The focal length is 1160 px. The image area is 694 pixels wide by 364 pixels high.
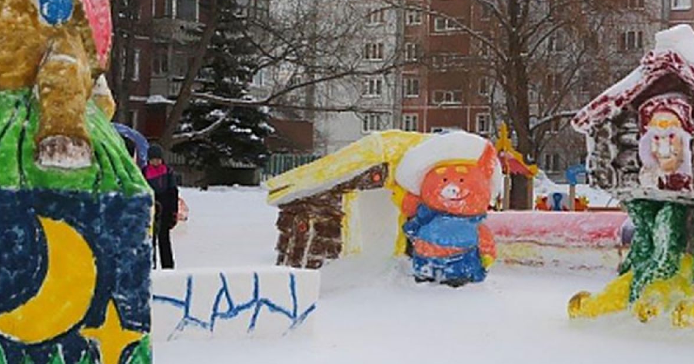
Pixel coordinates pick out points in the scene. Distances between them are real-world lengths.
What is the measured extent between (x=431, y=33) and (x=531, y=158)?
953cm

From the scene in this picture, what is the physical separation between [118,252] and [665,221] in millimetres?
5984

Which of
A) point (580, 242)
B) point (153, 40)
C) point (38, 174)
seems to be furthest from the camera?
point (153, 40)

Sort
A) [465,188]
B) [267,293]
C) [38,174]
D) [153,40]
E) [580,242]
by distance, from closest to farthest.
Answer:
[38,174]
[267,293]
[465,188]
[580,242]
[153,40]

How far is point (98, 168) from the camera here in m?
5.05

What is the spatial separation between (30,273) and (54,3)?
3.88 feet

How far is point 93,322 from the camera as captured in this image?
5.01 metres

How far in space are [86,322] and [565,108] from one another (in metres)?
28.4

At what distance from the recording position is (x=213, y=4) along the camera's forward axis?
2441 cm

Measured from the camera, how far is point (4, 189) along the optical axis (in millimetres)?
4894

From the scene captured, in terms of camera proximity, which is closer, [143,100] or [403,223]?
[403,223]

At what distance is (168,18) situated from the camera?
3196cm

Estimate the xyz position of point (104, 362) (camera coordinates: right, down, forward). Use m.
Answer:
(-1.04, 0.77, 5.06)

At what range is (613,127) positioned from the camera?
9863mm

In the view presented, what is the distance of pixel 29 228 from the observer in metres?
4.91

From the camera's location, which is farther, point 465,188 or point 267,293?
point 465,188

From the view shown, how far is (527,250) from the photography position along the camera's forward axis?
51.2 feet

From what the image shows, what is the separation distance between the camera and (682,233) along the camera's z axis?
32.6 ft

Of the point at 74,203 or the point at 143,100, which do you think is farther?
the point at 143,100

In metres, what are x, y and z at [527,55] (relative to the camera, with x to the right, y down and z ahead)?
(3.88, -2.72, 24.82)

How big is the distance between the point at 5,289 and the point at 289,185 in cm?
824

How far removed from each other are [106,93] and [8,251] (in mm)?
1029

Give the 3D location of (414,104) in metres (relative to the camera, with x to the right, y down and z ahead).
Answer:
(2.65, -3.02, 45.42)
